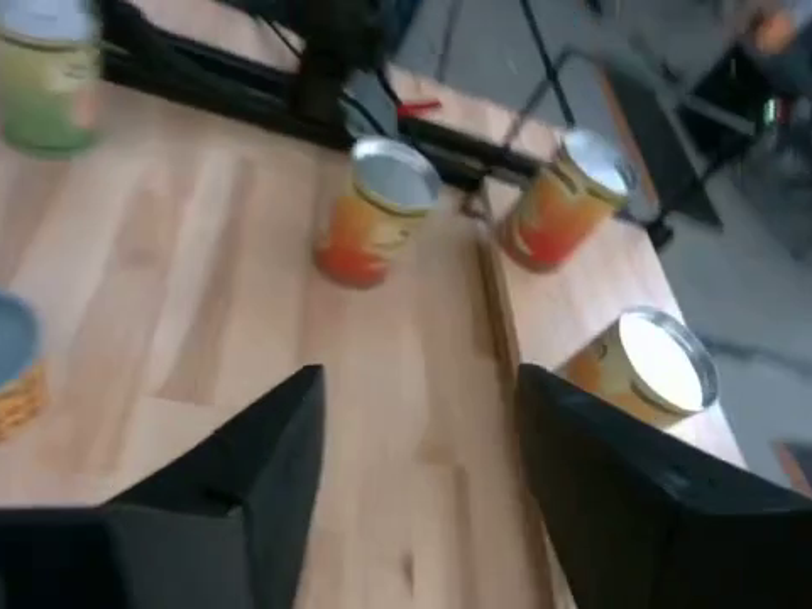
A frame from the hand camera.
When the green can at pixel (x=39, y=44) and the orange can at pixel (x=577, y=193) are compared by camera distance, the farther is the orange can.
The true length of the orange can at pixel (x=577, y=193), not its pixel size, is 4.4 in.
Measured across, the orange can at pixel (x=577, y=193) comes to 2.3 in.
